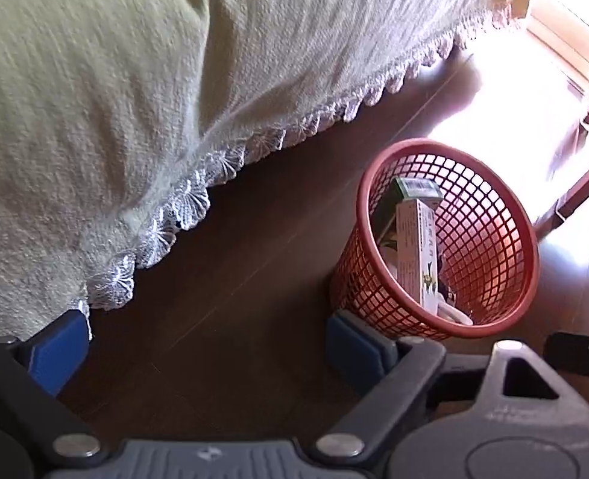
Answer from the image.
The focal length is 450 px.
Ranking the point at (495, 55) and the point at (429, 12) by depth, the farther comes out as the point at (495, 55).
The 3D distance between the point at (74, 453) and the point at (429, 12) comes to 59 cm.
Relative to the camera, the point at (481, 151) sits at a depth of 79 cm.
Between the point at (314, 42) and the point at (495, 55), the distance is 92 cm.
